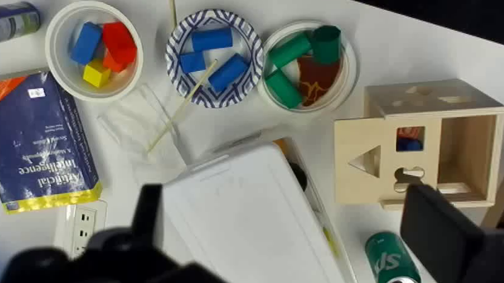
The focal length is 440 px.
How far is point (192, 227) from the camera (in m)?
0.665
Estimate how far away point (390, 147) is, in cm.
59.5
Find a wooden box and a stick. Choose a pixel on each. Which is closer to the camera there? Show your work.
Wooden box: pixel (432, 153), depth ~ 59.4 cm
Stick: pixel (184, 104), depth ~ 72.2 cm
Comparison: 59.4 < 72.2
Answer: wooden box
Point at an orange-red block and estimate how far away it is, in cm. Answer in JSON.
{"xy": [115, 63], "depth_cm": 69.5}
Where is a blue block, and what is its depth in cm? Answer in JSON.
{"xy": [86, 43], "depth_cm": 68.4}
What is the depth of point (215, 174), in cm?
62.6
